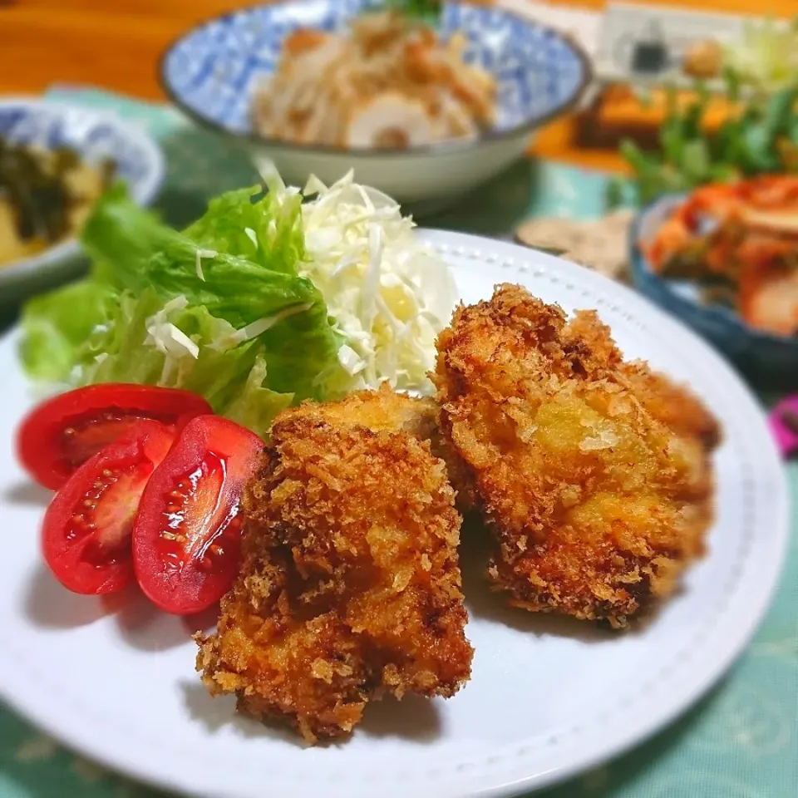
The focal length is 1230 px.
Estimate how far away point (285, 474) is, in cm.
31.1
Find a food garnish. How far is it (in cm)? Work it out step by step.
Position in the image: (248, 302)
Opposite edges: (22, 316), (451, 286)
Size in the image = sqrt((451 - 22)^2 + (316 - 286)^2) = 430 px
Physical size: about 13.6 cm
Depth = focal length * physical size / size in the image = 1230 * 13.6 / 430 = 38.9 cm
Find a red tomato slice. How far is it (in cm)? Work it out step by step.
Position in the image: (194, 515)
Opposite edges: (168, 612), (221, 419)
Size in the image = sqrt((221 - 168)^2 + (612 - 419)^2) = 200 px
Physical size: about 5.4 cm
Depth = focal length * physical size / size in the image = 1230 * 5.4 / 200 = 33.2 cm
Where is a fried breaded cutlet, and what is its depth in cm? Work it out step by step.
Position in the image: (344, 571)
Opposite edges: (307, 738), (384, 389)
Size in the image = sqrt((384 - 307)^2 + (738 - 389)^2) = 357 px
Physical size: about 9.0 cm
Depth = focal length * physical size / size in the image = 1230 * 9.0 / 357 = 31.0 cm
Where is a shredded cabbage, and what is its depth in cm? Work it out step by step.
Position in the image: (375, 283)
Opposite edges: (335, 184), (420, 391)
Size in the image = sqrt((420 - 335)^2 + (391 - 184)^2) = 224 px
Physical size: about 7.2 cm
Depth = focal length * physical size / size in the image = 1230 * 7.2 / 224 = 39.5 cm
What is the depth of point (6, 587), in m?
0.339
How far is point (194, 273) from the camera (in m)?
0.374
